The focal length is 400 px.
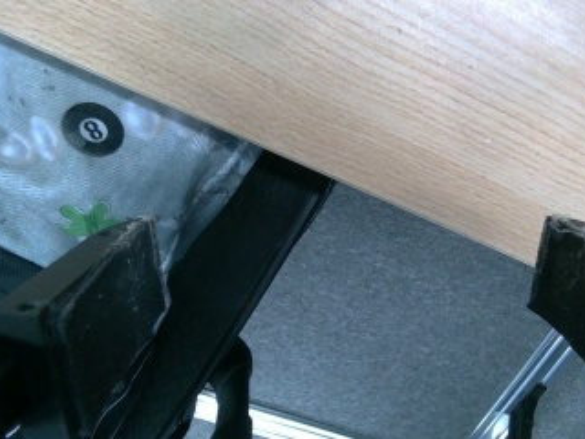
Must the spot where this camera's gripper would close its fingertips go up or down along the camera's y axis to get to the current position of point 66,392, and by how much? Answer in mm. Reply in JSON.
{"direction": "down", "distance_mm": 20}

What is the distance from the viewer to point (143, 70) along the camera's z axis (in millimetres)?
115

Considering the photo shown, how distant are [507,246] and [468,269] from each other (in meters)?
0.776

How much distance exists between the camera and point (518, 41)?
4.11 inches

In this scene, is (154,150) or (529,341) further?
(529,341)

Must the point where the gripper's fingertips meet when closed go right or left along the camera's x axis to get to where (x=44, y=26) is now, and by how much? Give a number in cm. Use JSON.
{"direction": "left", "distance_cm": 8.5}

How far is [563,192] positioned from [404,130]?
55 millimetres

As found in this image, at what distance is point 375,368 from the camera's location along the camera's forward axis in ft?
3.103

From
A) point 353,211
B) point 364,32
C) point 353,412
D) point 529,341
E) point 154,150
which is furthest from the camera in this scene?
point 353,412

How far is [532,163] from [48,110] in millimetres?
173

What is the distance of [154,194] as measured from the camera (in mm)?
187

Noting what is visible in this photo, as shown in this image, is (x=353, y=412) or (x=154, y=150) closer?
(x=154, y=150)

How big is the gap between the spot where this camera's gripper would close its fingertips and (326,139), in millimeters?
32

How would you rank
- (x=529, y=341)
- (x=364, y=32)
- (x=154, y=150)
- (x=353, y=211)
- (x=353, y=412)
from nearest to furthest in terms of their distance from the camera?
(x=364, y=32) < (x=154, y=150) < (x=353, y=211) < (x=529, y=341) < (x=353, y=412)

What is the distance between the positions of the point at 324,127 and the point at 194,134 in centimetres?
8.1

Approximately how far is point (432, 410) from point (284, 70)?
1085 mm

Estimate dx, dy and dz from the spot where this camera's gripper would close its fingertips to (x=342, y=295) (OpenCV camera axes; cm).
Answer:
(9.5, 16.2, 76.5)

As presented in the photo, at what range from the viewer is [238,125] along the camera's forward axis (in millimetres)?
118

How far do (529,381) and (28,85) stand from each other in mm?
1138

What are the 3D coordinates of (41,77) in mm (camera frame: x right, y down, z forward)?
(-91, -52, 152)

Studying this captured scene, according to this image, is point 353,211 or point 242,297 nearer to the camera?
point 242,297

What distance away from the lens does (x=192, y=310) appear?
0.989ft

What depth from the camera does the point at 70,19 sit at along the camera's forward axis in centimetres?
11.1

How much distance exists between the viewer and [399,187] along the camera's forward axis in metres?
0.122

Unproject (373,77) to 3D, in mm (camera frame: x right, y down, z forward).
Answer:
(23, -40, 111)

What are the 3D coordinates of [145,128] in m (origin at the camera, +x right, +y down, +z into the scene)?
(-0.060, -0.038, 0.170)

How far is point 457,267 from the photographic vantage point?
830 millimetres
